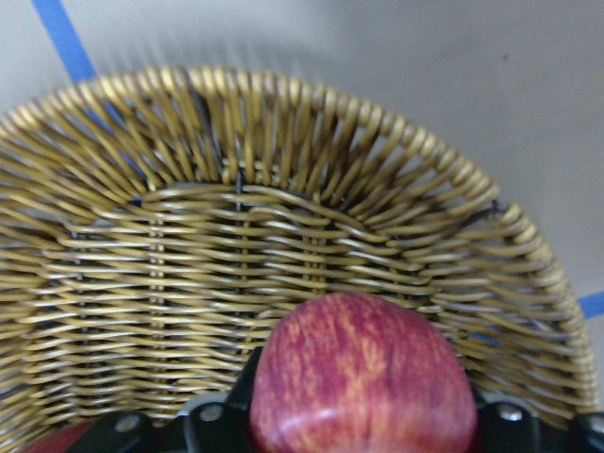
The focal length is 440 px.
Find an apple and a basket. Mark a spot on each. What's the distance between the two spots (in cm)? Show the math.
Apple: pixel (357, 377), depth ≈ 10.1 cm
Basket: pixel (181, 205), depth ≈ 16.6 cm
Offset in the image plane ≈ 7.3 cm
Depth offset = 16.6 - 10.1 = 6.5 cm
Straight-line distance = √(offset in the image plane² + depth offset²) = √(7.3² + 6.5²) = 9.8 cm
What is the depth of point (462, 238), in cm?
15.1
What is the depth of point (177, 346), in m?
0.185
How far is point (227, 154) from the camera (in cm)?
15.5
